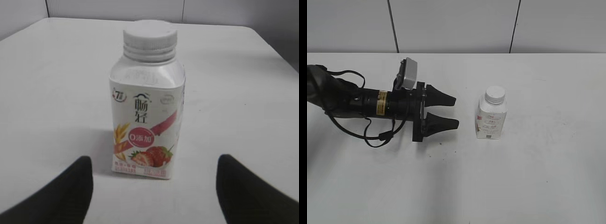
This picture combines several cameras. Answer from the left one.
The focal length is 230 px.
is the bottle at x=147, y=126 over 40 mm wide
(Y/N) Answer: Y
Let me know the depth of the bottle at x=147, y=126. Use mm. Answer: 170
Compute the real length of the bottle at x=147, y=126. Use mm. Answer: 127
